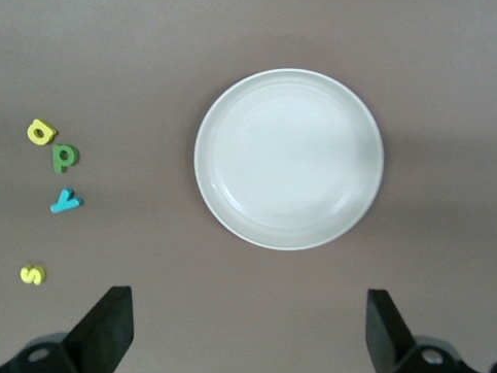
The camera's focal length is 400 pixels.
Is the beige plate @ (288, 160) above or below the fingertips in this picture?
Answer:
above
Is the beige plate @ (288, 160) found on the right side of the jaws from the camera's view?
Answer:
yes
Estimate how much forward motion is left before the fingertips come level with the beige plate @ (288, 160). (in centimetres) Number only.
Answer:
28.1
